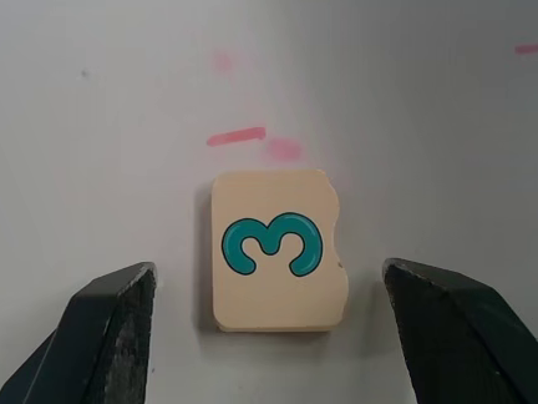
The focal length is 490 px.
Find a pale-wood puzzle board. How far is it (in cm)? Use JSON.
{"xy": [279, 283], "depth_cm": 10.1}
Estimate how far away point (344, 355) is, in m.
0.100
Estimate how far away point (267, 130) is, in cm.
11.9
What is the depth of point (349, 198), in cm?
11.3
